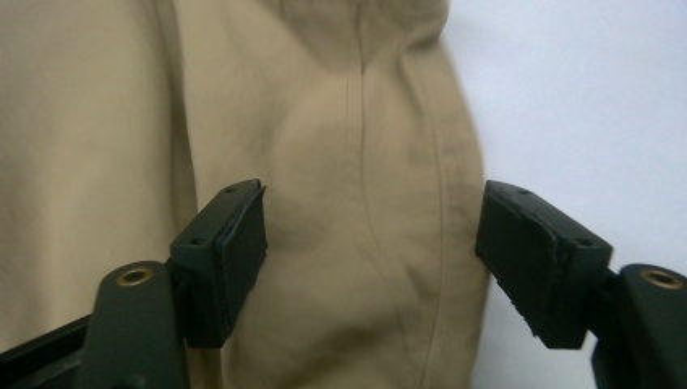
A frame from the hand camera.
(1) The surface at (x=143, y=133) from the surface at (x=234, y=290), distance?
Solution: 11.2 cm
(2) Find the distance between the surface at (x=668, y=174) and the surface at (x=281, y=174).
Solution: 16.0 cm
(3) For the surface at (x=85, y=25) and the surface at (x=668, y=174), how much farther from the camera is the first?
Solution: 2.8 cm
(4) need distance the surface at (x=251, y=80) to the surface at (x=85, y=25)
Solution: 9.4 cm
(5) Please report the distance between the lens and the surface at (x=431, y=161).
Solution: 13.3 cm
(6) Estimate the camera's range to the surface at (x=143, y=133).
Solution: 15.5 cm
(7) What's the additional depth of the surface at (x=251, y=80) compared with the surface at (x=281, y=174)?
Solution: 2.5 cm
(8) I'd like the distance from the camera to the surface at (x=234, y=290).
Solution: 7.6 cm
